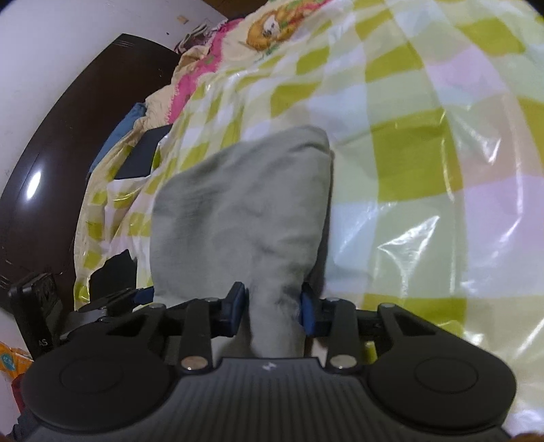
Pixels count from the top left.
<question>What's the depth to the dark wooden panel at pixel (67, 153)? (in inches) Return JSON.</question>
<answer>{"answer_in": 29.8}</answer>
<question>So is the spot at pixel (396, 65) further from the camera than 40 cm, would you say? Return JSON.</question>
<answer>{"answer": false}</answer>
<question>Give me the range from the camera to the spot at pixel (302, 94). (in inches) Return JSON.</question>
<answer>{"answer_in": 9.0}</answer>
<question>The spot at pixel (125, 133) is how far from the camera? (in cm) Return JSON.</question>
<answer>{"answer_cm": 74.1}</answer>
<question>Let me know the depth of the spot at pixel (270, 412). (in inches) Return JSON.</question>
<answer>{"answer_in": 1.6}</answer>
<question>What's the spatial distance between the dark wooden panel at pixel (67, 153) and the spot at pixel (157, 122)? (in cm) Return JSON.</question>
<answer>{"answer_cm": 44.6}</answer>
